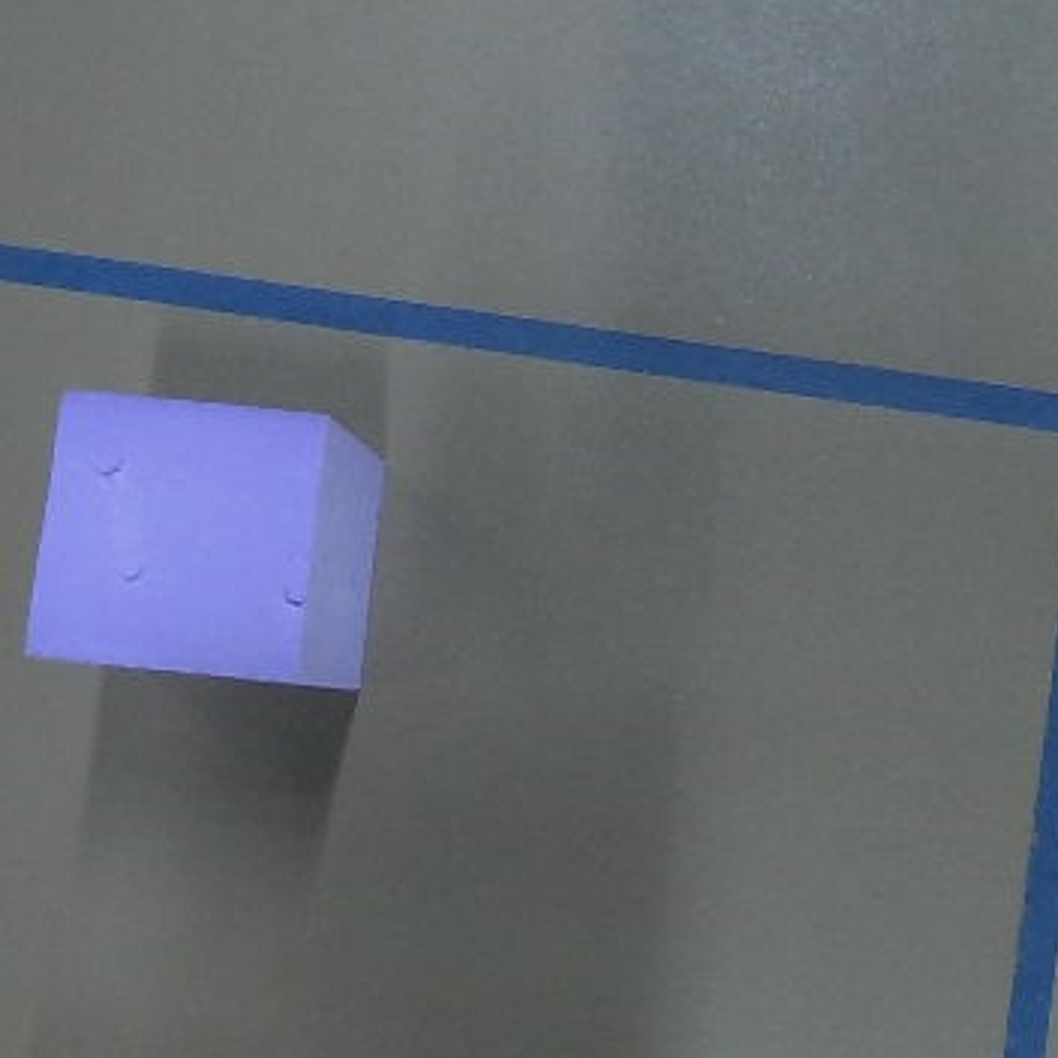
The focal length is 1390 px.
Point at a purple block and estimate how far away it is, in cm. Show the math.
Pixel: (208, 539)
Edge pixels: (45, 522), (371, 556)
Span in the image = √((371 − 45)² + (556 − 522)²) = 328 px
Real span ≈ 7.7 cm
Depth = focal length × real span / span in the image = 1390 × 7.7 / 328 = 32.6 cm
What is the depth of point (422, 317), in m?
0.371
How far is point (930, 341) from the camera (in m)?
0.365
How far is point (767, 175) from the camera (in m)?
0.371
